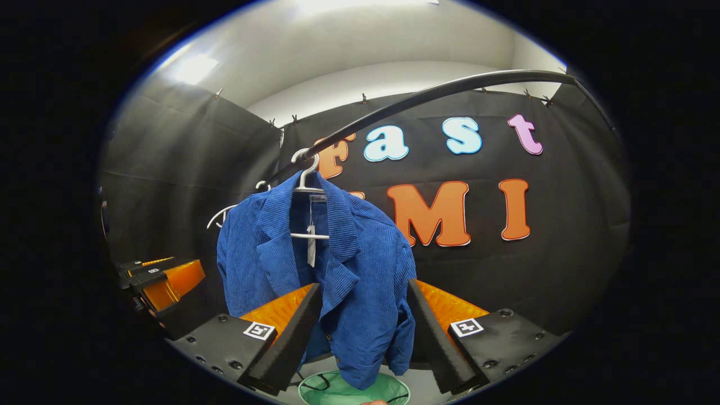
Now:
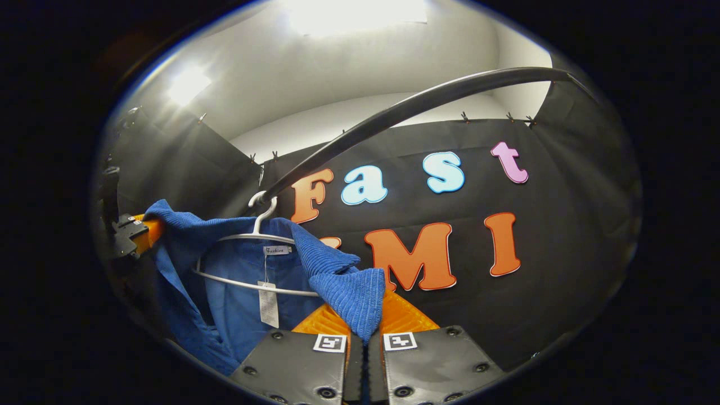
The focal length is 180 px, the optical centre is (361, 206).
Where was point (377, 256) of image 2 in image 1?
[399, 210]
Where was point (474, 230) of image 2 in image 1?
[489, 193]
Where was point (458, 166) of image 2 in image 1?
[476, 131]
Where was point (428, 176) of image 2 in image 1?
[448, 138]
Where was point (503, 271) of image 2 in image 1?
[514, 236]
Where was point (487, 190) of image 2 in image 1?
[503, 156]
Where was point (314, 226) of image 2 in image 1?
[337, 182]
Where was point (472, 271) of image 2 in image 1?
[485, 232]
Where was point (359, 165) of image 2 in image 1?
[380, 125]
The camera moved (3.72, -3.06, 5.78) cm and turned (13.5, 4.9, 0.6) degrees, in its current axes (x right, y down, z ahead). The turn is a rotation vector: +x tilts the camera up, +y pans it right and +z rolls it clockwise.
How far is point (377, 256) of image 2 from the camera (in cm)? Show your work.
Match in image 1: (399, 210)
Lens distortion: too large to triangulate
Depth: about 77.4 cm
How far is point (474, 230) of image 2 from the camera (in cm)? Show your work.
Match in image 1: (489, 193)
Lens distortion: too large to triangulate
Depth: about 68.5 cm
